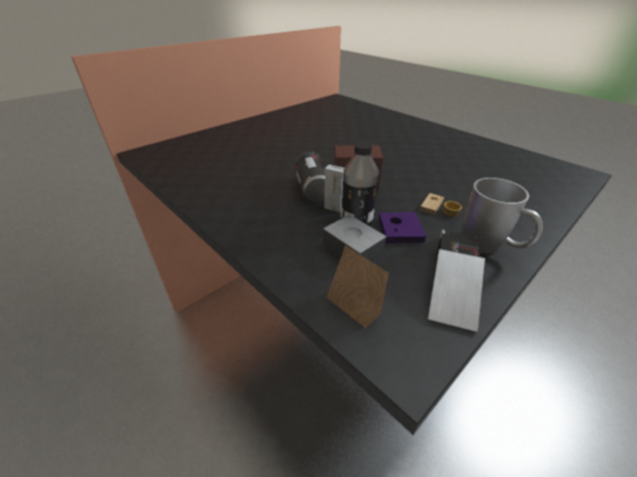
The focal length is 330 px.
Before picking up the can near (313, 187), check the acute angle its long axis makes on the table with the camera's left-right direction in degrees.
79 deg
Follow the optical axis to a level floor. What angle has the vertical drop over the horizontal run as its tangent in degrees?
39 deg
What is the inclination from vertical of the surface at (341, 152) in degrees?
89 deg
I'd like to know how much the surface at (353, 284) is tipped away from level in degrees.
68 deg
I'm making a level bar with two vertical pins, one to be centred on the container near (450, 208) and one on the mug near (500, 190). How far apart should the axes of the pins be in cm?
9.8 cm
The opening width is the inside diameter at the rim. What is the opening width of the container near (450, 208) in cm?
3.0 cm
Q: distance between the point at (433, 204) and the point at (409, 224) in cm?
10.4 cm
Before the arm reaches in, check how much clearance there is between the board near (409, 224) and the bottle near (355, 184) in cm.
1.4 cm
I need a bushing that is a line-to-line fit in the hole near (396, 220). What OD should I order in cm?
2.4 cm
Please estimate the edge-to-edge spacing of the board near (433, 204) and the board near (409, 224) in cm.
3.7 cm
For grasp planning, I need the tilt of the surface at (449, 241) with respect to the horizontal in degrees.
0 deg
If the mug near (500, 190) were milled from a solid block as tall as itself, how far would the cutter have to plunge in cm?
10.7 cm
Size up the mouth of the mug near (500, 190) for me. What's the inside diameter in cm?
8.0 cm
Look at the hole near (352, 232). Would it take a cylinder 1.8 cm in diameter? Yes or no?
Yes
